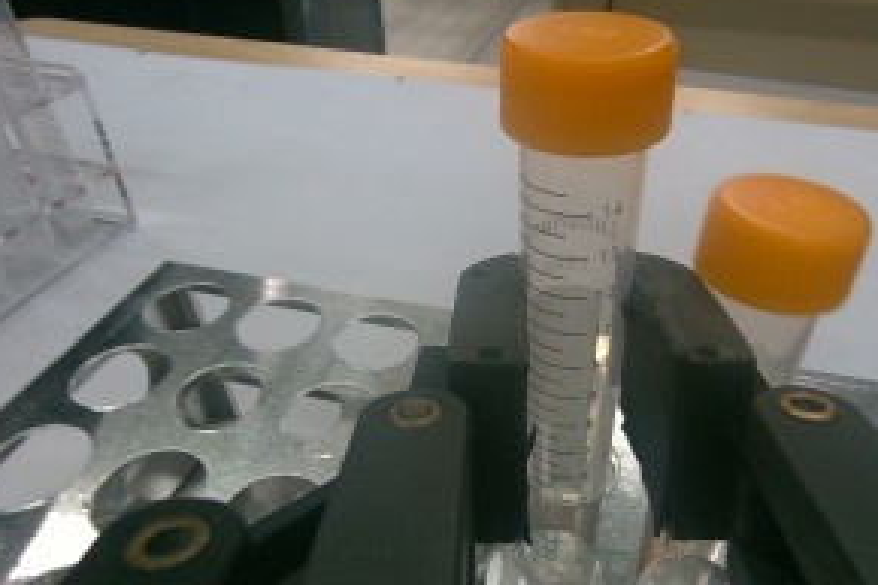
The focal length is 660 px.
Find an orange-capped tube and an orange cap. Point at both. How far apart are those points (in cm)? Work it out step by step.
Orange-capped tube: at (585, 62), depth ≈ 6.8 cm
Orange cap: at (788, 228), depth ≈ 8.0 cm
Offset in the image plane ≈ 3.0 cm
Depth offset = 8.0 - 6.8 = 1.2 cm
Total distance = sqrt(offset in the image plane^2 + depth offset^2) = sqrt(3.0^2 + 1.2^2) = 3.2 cm
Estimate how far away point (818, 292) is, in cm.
8.2
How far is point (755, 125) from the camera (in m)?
0.428
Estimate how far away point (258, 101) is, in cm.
42.6
